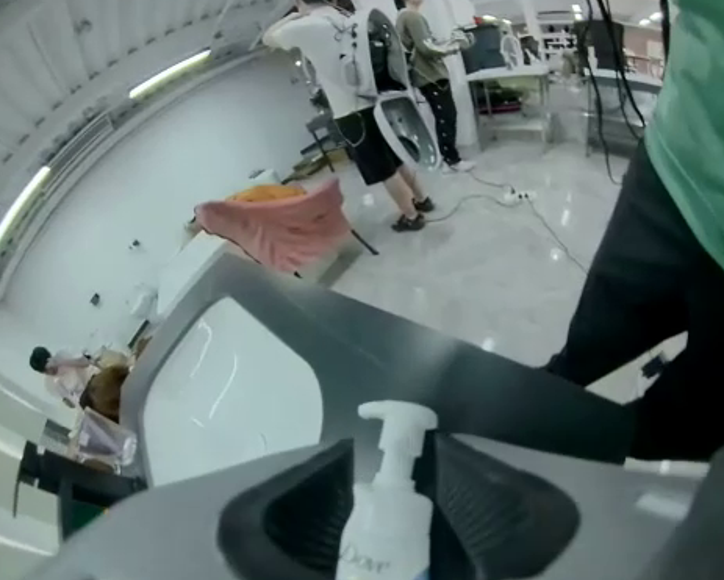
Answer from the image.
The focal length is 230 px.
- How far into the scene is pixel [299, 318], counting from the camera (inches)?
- The depth is 11.2 inches.
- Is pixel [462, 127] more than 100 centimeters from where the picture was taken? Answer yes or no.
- yes
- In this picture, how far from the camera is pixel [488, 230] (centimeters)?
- The camera is 133.4 centimeters from pixel [488, 230].
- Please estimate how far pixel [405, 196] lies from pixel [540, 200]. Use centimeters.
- 94.9 centimeters or so.
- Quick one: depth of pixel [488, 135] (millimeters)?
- That's 2516 millimeters.
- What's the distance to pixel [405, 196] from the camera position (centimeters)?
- Roughly 144.4 centimeters.
